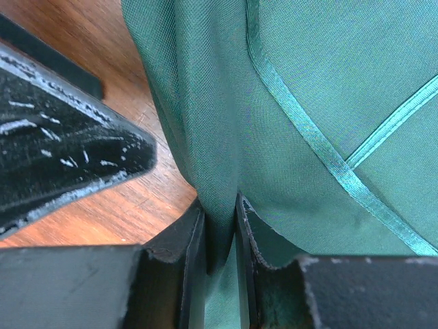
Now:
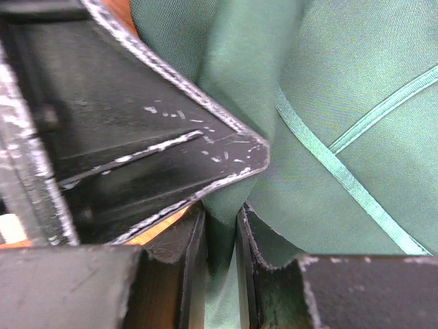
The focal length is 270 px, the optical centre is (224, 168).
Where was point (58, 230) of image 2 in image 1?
out of view
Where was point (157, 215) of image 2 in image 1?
moved
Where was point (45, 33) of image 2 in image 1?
out of view
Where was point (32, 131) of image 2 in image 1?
out of view
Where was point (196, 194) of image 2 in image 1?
moved
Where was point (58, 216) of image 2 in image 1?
out of view
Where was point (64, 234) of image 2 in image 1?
out of view
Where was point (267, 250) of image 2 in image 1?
on the gripper
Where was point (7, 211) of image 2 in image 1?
out of view
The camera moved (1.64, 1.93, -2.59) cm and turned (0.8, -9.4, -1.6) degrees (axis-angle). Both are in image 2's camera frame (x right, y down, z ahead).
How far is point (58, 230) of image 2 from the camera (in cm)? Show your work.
Match in image 1: out of view, so can't triangulate
Estimated depth ≈ 6.8 cm
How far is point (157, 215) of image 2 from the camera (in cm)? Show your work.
Match in image 1: it moved, so can't triangulate
Estimated depth ≈ 8.8 cm
